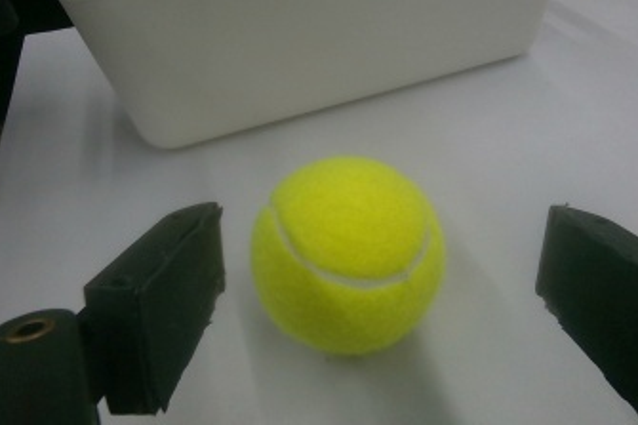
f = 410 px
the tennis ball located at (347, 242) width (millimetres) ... 61
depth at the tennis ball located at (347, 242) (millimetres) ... 114
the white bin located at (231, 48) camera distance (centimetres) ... 20.2
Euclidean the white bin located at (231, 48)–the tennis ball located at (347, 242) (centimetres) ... 13.5
